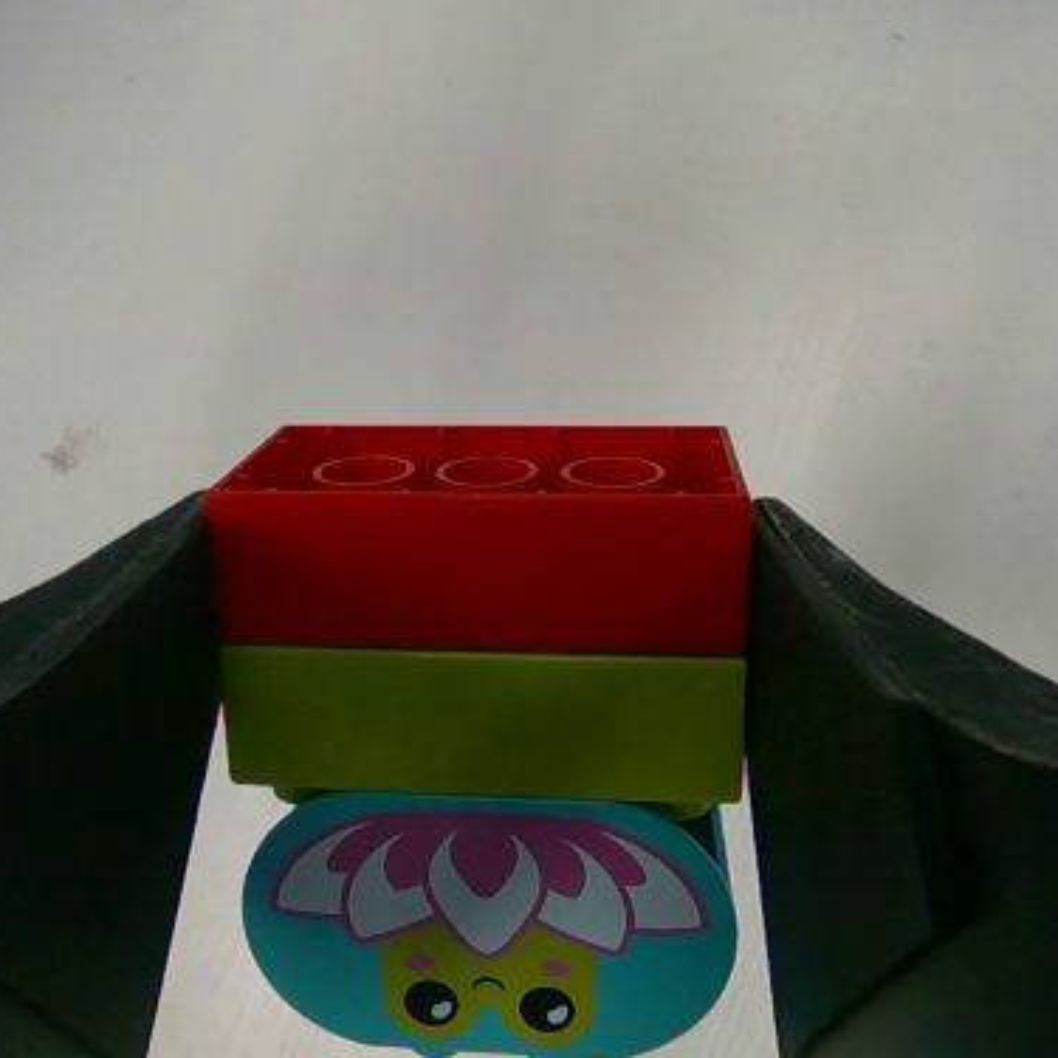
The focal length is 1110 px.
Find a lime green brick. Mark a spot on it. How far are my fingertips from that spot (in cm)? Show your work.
Where the fingertips would meet: pixel (472, 524), depth ~ 14.9 cm
Lime green brick: pixel (554, 726), depth ~ 13.0 cm
Ahead = object depth - fingertip depth = 13.0 - 14.9 = -1.9 cm
Right of the fingertips ~ 1.0 cm
Down from the fingertips ~ 2.2 cm
Straight-line distance = sqrt(ahead**2 + right**2 + down**2) = sqrt((-1.9)**2 + 1.0**2 + 2.2**2) = 3.1 cm
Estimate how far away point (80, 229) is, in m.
0.401
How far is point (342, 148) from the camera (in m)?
0.376
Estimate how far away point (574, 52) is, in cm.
35.9
